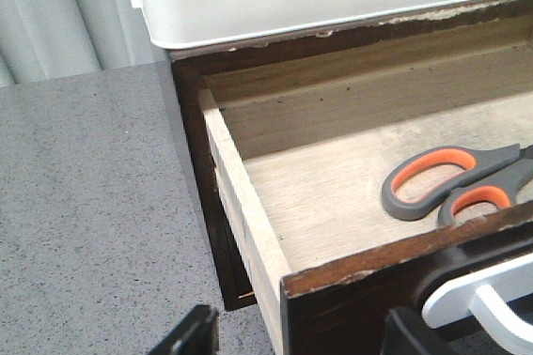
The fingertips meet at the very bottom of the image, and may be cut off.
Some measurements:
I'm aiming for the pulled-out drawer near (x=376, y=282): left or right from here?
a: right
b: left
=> a
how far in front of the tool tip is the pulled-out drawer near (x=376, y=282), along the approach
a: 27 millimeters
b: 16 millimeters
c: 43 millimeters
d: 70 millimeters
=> c
